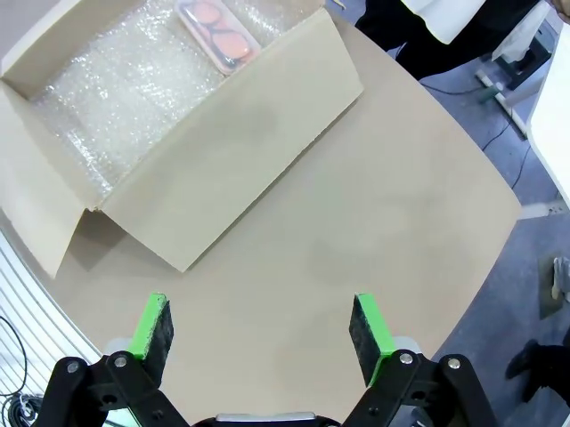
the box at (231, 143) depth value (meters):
0.33
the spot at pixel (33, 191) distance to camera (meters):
0.27
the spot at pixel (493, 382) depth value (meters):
1.26
